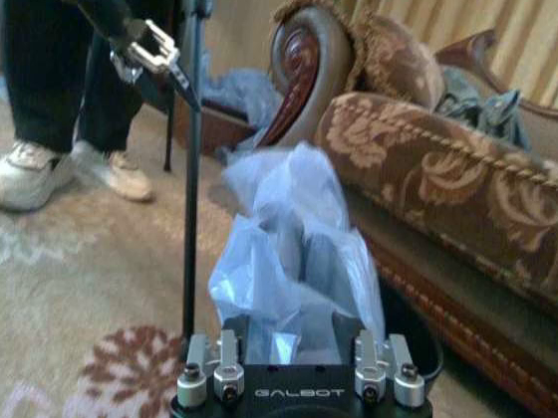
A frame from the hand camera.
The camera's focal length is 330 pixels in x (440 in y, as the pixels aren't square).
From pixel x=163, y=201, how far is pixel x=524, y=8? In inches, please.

86.3

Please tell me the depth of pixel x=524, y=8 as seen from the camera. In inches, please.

76.5

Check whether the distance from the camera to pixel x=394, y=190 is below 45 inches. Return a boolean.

True

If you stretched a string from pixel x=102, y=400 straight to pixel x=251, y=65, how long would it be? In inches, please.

102.3

